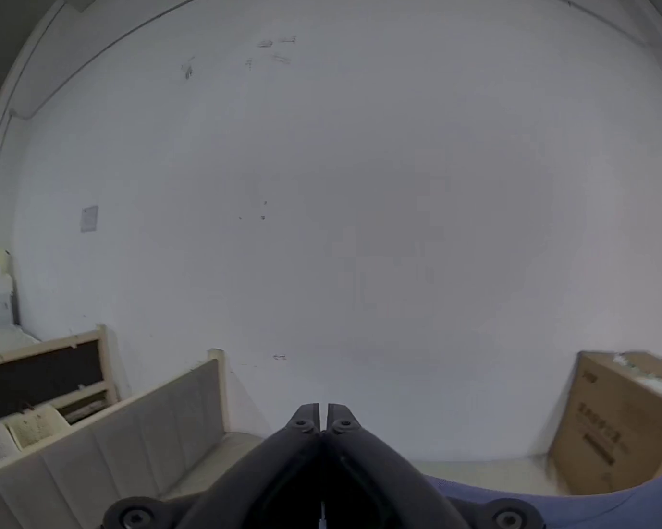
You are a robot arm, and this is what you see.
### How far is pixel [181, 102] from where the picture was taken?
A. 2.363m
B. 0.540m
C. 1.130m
C

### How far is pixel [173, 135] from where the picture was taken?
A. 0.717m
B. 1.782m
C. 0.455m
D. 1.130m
D

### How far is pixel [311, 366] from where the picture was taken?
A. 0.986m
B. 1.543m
A

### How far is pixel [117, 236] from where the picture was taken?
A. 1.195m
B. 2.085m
A

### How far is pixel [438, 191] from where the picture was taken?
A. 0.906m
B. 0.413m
A

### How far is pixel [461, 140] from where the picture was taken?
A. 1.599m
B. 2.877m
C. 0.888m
C

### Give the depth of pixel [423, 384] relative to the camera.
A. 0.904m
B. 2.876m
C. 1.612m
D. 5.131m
A

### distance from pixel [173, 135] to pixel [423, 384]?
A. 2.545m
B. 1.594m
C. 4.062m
B

